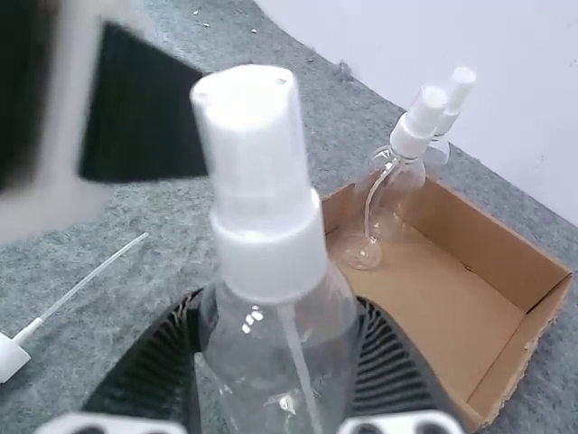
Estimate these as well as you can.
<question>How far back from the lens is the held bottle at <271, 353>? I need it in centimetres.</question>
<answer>10.0 centimetres.</answer>
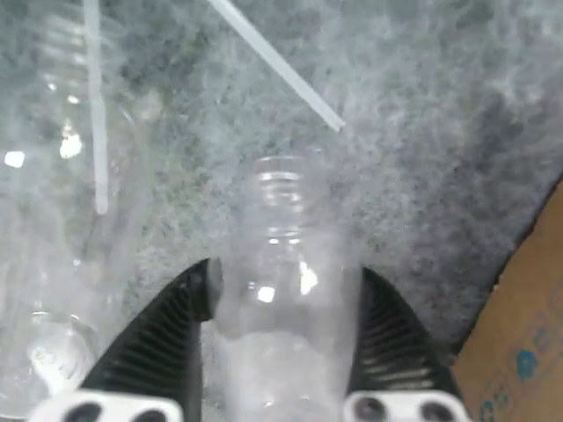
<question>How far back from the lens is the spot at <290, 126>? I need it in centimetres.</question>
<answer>11.1 centimetres.</answer>
